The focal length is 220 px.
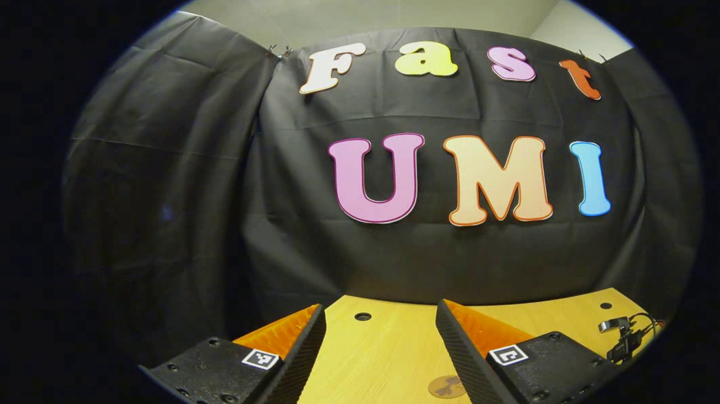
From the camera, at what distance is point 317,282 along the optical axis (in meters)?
0.73

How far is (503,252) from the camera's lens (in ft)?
1.75

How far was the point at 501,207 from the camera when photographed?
0.53 meters

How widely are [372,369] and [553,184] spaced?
29.45 inches

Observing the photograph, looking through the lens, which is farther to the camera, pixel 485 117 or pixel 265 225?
pixel 265 225

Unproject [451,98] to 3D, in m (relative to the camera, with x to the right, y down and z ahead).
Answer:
(0.293, -0.398, 0.598)

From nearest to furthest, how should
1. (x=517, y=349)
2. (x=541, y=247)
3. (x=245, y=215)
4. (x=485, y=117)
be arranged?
(x=517, y=349), (x=541, y=247), (x=485, y=117), (x=245, y=215)

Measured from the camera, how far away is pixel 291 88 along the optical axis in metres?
0.79

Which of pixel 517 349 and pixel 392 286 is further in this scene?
pixel 392 286

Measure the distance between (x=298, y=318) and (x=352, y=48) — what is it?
42.01 inches

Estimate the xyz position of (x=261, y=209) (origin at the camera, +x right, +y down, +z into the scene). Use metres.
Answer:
(-0.370, 0.028, 0.755)

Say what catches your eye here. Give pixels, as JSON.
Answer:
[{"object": "dark cable", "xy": [625, 339]}, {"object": "black cloth wall", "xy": [169, 186]}]

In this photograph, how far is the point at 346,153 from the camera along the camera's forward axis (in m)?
0.66

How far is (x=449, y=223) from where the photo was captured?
1.919ft

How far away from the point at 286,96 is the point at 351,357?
103.2cm

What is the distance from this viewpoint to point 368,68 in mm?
698

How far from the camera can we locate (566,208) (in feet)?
1.45

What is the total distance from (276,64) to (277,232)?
3.051 ft
